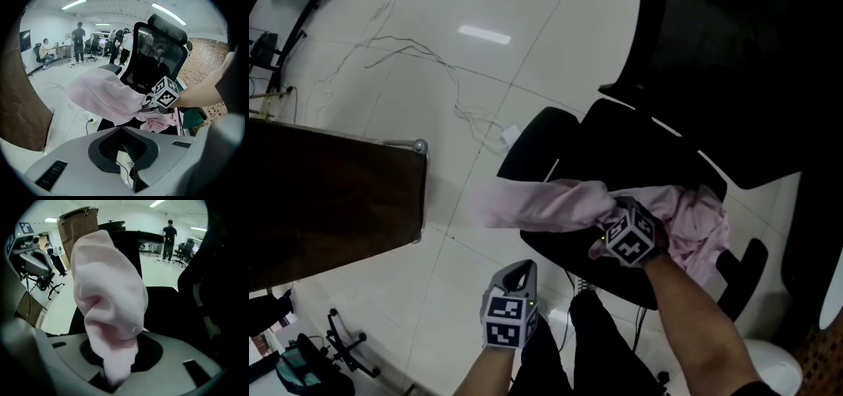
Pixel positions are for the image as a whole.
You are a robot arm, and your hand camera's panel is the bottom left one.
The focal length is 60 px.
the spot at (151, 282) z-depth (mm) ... 999
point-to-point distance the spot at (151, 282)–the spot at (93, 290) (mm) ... 1113
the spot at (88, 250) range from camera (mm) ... 95
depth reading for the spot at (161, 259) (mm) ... 1905
